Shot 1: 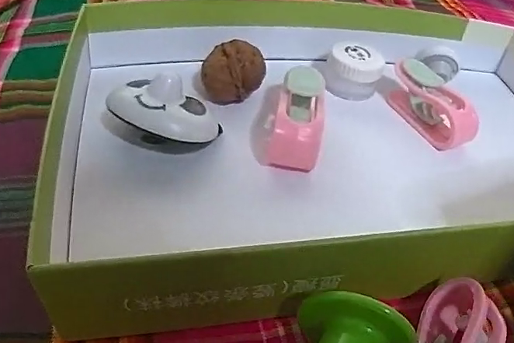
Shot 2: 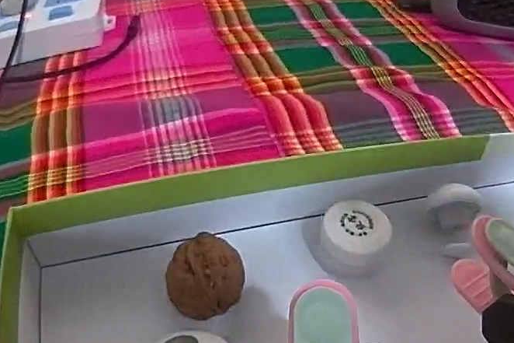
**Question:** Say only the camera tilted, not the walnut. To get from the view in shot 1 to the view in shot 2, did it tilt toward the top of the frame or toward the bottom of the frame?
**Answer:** toward the top of the frame

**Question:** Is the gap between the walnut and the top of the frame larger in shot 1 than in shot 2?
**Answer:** no

